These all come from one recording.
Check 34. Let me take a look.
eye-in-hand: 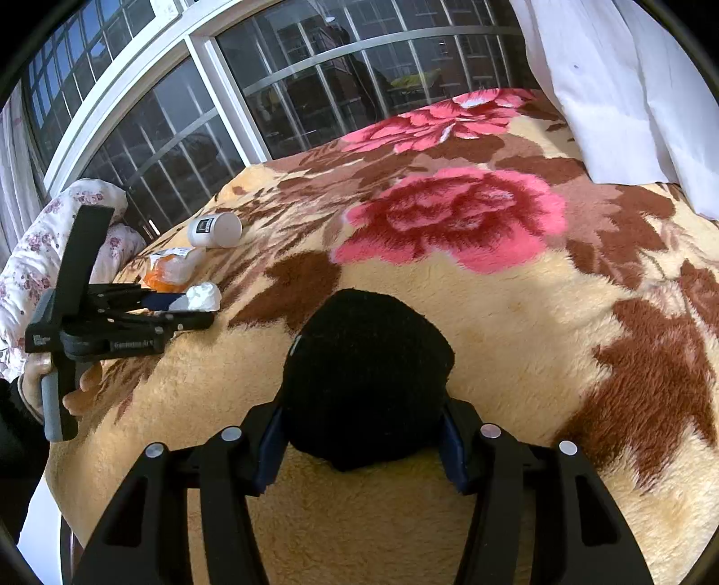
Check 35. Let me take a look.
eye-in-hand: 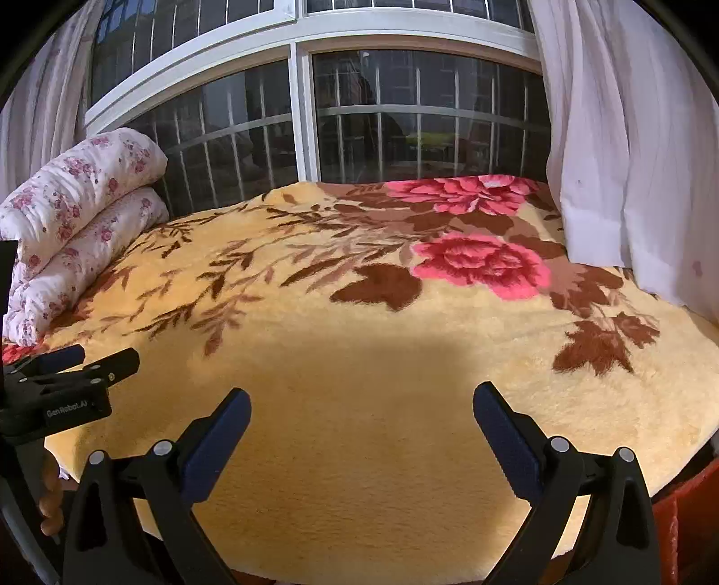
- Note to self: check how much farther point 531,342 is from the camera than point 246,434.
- Depth difference is 6.4 cm.
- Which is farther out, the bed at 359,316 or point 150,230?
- Point 150,230 is deeper.
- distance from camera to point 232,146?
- 66.1 cm, roughly.
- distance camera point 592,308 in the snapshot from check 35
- 26.1 cm.
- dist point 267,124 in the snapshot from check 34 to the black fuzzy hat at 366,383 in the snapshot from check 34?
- Close to 70.6 cm.
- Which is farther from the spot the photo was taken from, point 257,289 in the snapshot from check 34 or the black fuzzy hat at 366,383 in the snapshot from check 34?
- It would be point 257,289 in the snapshot from check 34.
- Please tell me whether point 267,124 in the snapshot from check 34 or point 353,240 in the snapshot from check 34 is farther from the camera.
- It would be point 267,124 in the snapshot from check 34.
